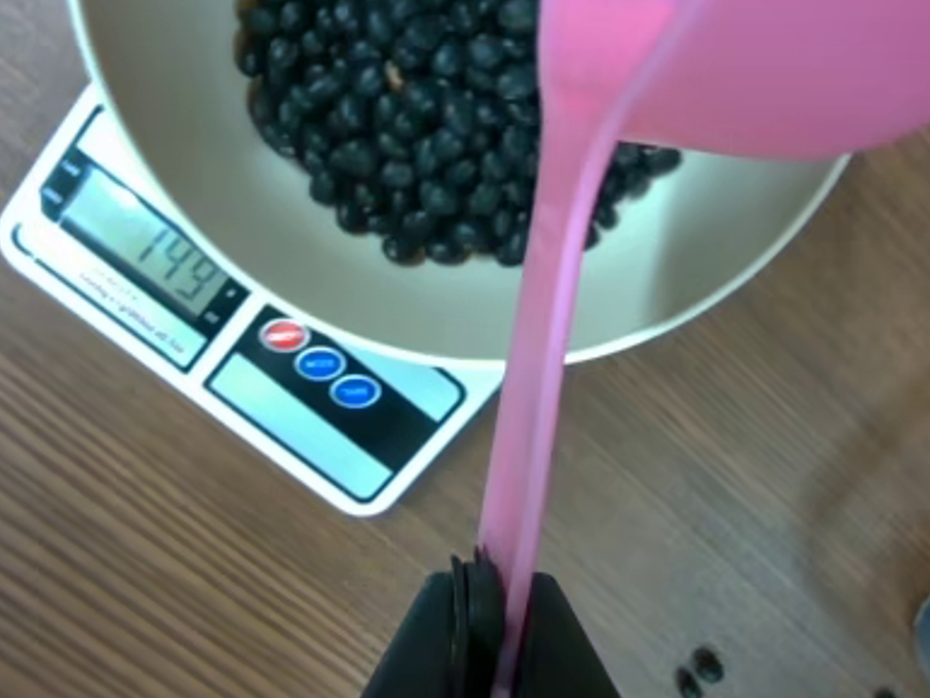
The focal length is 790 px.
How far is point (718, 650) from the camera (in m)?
0.30
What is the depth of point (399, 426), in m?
0.26
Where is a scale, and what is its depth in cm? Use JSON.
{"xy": [349, 414], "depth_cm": 25.5}
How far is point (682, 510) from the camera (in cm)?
29.1
